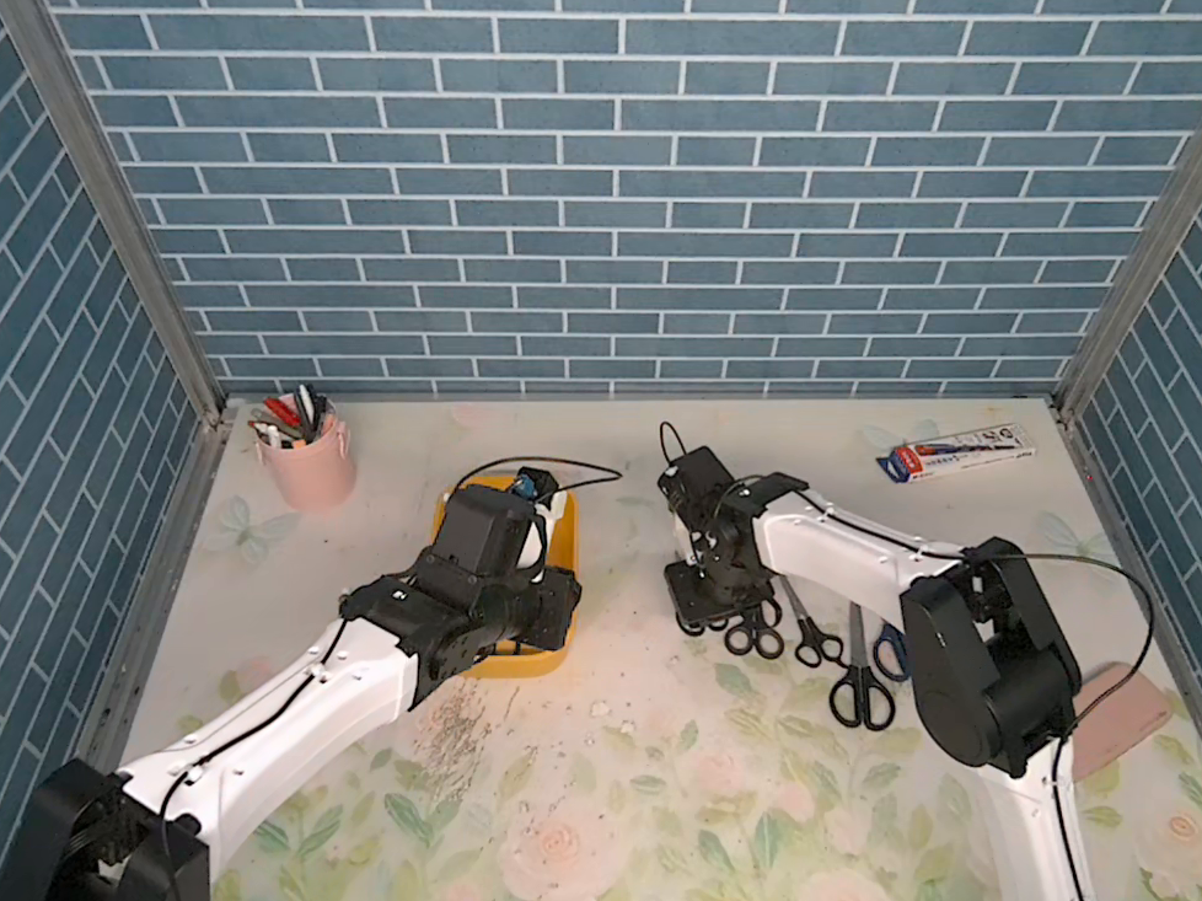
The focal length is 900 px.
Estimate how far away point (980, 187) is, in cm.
103.3
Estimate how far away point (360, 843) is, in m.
0.860
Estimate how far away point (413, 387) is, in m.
1.268
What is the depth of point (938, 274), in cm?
111.9
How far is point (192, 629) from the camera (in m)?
1.019
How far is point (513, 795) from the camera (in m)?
0.893
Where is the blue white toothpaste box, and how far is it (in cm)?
(969, 449), 116.2 cm
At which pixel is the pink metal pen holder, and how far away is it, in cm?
(318, 477), 109.2 cm
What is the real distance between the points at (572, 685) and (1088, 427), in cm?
82.4
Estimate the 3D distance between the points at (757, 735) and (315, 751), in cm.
53.6
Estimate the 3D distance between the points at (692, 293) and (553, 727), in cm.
55.2
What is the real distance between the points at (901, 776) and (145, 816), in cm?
70.8
